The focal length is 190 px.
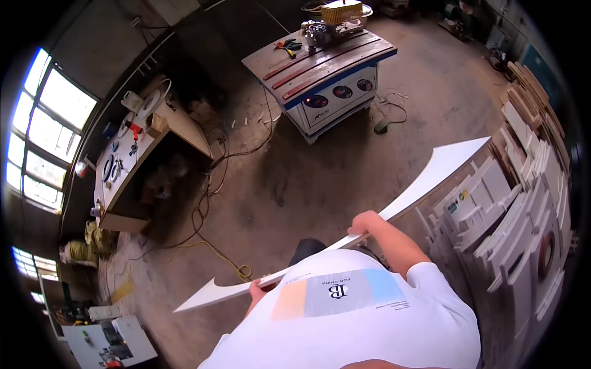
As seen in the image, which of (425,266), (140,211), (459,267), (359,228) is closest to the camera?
(425,266)

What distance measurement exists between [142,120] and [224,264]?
156.5 centimetres

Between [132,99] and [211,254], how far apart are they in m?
1.857

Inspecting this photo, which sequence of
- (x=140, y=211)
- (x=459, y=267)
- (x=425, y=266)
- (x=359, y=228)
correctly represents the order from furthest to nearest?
(x=140, y=211) > (x=459, y=267) > (x=359, y=228) > (x=425, y=266)

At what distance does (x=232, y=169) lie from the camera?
1852 millimetres

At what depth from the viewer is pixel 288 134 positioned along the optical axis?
5.857 ft

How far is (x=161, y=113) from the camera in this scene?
128.6cm

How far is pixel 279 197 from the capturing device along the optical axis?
1.667 m

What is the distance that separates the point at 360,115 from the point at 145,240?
2985 mm

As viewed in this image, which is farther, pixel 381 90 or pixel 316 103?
pixel 381 90

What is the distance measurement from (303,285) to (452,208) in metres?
1.135

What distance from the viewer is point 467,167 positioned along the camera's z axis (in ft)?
3.873

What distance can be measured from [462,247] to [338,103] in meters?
1.321

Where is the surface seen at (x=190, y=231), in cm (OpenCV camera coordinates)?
(-112.7, 48.0, 175.8)

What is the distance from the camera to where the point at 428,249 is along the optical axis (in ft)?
3.622

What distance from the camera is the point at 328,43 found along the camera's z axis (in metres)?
1.065

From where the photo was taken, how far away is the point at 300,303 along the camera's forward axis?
25.1cm

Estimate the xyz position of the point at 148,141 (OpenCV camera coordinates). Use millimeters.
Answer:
(-1256, -392, 1215)

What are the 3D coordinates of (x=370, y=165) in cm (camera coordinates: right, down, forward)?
(65.9, -19.0, 157.5)

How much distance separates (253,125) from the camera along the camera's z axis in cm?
194.7

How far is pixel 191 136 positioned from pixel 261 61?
0.996 m

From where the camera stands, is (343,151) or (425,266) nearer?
(425,266)
